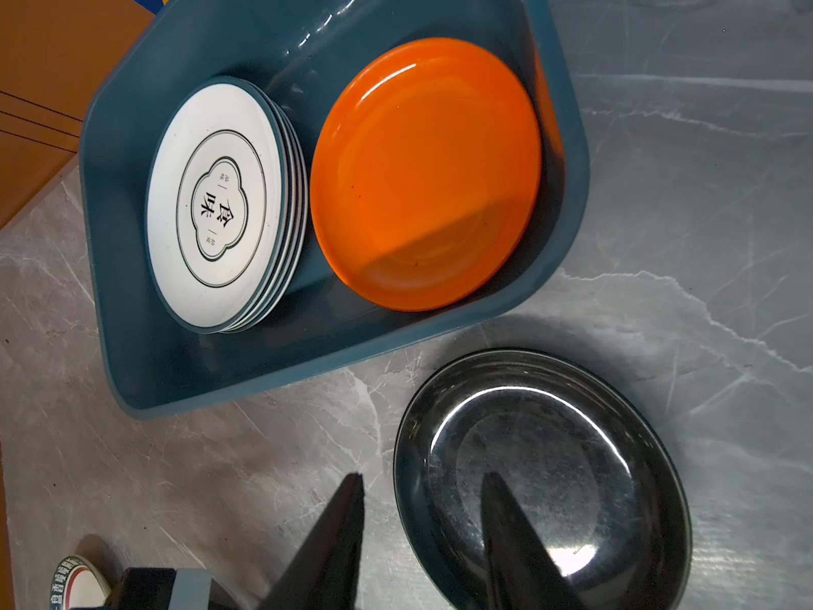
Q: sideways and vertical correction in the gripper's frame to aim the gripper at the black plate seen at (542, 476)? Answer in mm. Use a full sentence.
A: Aligning the claw with the black plate seen at (542, 476) in the gripper frame takes 69 mm to the right and 83 mm down.
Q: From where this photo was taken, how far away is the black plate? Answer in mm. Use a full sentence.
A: From where the picture was taken, the black plate is about 191 mm away.
